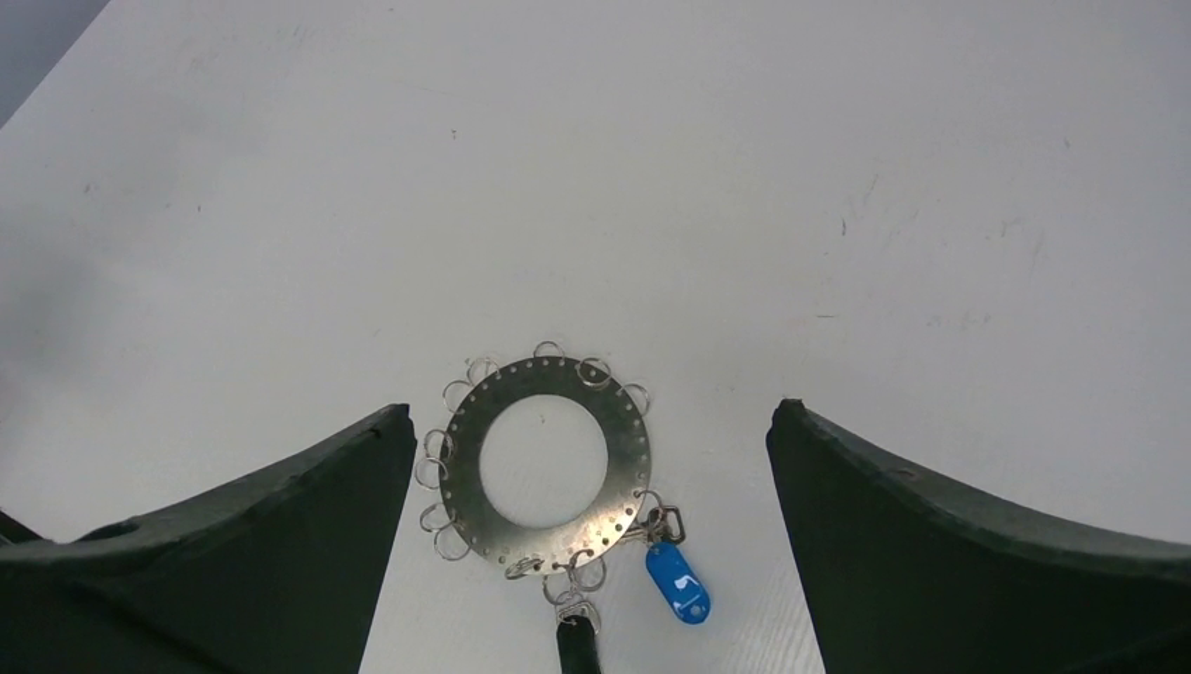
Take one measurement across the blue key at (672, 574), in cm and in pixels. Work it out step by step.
Actual size ≈ 4.9 cm
Opposite edges: (652, 545), (703, 619)
Size in pixels = √((703 - 652)² + (619 - 545)²) = 90 px
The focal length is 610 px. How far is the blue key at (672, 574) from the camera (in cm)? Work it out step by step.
Depth = focal length × actual size / size in pixels = 610 × 4.9 / 90 = 33.2 cm
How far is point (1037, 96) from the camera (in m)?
0.429
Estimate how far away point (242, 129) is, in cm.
55.8
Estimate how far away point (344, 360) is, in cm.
44.9
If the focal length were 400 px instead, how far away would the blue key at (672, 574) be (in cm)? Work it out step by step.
Depth = focal length × actual size / size in pixels = 400 × 4.9 / 90 = 21.8 cm
